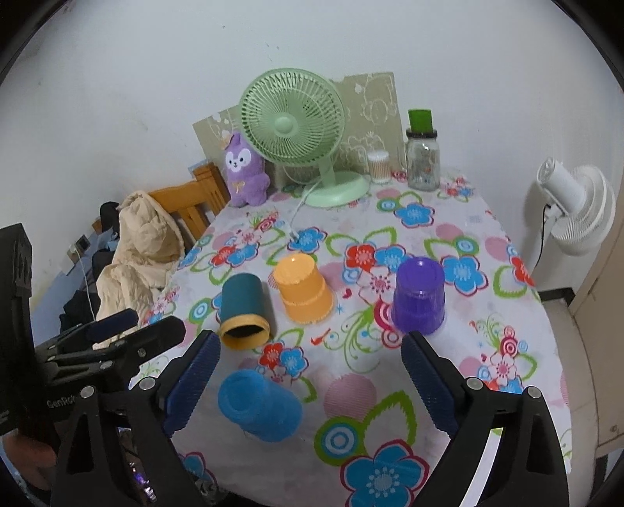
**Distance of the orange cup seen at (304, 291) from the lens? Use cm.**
28.2 centimeters

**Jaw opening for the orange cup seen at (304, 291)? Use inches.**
2.3 inches

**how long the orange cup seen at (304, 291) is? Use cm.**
9.4 centimeters

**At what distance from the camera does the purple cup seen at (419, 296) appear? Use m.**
0.220 meters

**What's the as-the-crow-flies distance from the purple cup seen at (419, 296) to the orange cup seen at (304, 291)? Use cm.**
13.1 centimeters

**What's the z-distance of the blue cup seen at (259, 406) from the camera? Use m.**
0.173 meters

